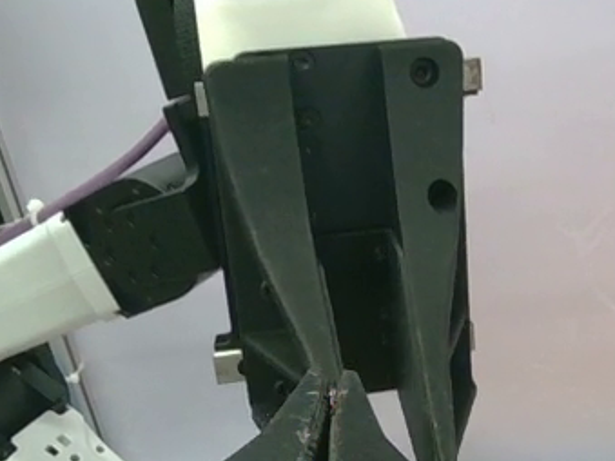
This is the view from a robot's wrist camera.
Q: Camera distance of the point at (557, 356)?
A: 70.9 cm
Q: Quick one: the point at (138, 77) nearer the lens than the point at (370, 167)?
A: No
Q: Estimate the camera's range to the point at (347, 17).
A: 21.6 cm
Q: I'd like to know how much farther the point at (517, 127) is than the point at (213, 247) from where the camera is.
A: 32.9 cm
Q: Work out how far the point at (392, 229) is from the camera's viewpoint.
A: 20.3 cm
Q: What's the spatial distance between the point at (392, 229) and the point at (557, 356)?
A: 56.2 cm
